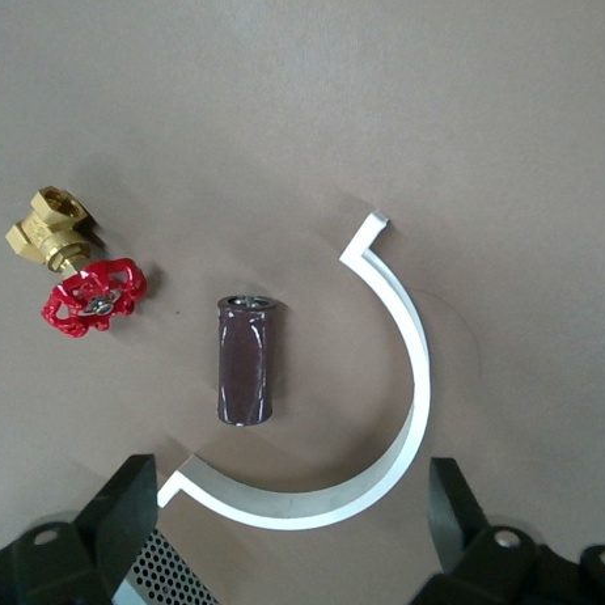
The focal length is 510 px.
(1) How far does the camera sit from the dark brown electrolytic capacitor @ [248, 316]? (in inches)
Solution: It's 9.7 inches away.
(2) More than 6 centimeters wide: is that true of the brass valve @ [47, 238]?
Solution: no
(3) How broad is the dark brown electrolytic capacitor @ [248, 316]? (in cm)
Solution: Maybe 2.4 centimeters.
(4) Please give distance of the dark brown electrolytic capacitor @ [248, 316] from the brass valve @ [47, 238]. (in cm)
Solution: It's about 11.1 centimeters.
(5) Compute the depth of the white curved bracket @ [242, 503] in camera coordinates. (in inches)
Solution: Estimated at 10.9 inches.
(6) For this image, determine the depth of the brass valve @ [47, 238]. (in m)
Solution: About 0.256 meters.
